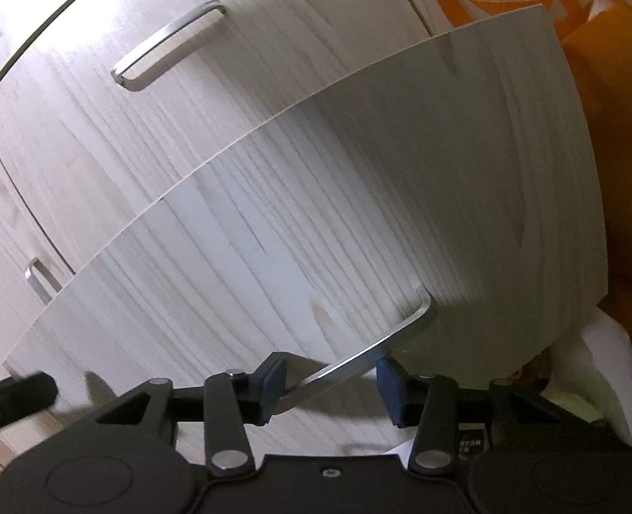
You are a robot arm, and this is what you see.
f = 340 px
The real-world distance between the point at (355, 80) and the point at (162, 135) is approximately 18 cm.
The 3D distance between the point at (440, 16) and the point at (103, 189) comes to 31 cm.
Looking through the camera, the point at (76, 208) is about 24 cm away.
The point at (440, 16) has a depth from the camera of 23 cm.
